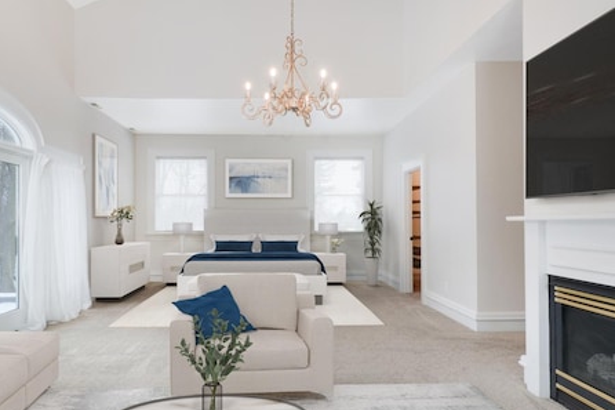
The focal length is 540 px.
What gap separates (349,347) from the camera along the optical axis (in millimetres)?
4762

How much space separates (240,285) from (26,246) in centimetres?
292

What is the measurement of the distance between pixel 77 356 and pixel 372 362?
96.3 inches

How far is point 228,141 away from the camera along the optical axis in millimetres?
9876

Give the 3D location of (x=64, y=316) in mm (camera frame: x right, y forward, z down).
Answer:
(-2737, 5869, 1255)

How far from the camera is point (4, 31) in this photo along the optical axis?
4928 millimetres

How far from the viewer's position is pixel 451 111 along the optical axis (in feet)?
20.4

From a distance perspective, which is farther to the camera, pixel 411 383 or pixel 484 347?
pixel 484 347

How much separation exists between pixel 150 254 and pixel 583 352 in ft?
25.8

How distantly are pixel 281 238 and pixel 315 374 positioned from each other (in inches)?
252

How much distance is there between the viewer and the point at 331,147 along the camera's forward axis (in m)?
9.97

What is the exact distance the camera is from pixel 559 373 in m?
3.40

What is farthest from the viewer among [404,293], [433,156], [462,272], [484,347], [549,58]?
[404,293]

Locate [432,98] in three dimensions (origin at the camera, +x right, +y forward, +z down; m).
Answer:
(1.56, 6.90, -1.33)

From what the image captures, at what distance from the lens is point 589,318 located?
10.4ft

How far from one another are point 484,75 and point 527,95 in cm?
184

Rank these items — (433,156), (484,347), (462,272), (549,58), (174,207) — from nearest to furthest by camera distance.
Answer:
(549,58)
(484,347)
(462,272)
(433,156)
(174,207)

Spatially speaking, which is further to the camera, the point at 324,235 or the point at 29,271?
the point at 324,235

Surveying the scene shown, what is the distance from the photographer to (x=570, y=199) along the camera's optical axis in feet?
10.9

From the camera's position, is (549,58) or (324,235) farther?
(324,235)

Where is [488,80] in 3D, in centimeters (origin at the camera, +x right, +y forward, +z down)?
(181, 550, -124)

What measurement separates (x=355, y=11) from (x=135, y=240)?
18.5 ft

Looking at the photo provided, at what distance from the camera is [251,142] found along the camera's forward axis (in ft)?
32.5
